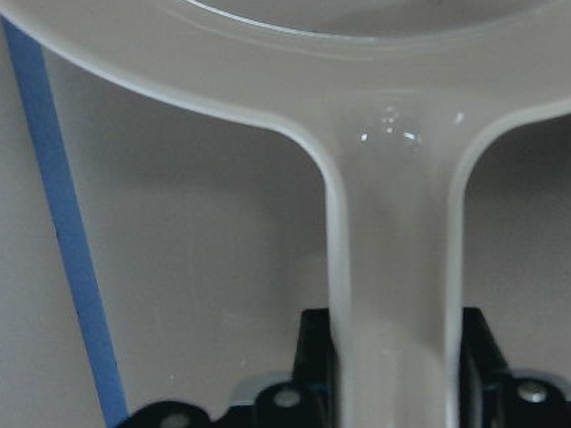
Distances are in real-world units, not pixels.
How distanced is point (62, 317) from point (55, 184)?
0.170 ft

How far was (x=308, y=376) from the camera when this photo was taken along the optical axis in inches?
5.15

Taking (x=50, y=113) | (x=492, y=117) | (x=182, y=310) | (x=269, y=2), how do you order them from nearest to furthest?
(x=492, y=117) → (x=269, y=2) → (x=50, y=113) → (x=182, y=310)

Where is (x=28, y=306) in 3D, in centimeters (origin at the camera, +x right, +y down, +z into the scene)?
(-9.2, 3.3, 23.8)

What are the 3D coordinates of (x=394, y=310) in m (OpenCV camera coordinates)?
(0.029, 0.025, 0.164)

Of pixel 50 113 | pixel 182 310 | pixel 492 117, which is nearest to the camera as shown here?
pixel 492 117

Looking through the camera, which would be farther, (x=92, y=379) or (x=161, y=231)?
(x=92, y=379)

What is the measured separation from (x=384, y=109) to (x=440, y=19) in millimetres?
43

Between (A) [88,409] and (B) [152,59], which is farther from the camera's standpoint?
(A) [88,409]

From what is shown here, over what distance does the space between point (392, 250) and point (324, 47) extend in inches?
2.62

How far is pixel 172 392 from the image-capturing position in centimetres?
24.9

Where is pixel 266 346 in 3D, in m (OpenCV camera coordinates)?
(-0.007, 0.050, 0.239)

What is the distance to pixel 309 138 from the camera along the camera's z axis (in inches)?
6.02

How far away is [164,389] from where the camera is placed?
0.249 meters

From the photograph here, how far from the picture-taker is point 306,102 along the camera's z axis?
162 millimetres

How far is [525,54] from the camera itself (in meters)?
0.170

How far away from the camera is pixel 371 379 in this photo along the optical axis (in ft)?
0.538

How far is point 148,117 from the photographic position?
0.679ft

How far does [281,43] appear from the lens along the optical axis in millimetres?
189

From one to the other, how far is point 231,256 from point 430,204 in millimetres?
88

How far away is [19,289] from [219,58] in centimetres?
11.9

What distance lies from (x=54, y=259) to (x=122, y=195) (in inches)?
1.41
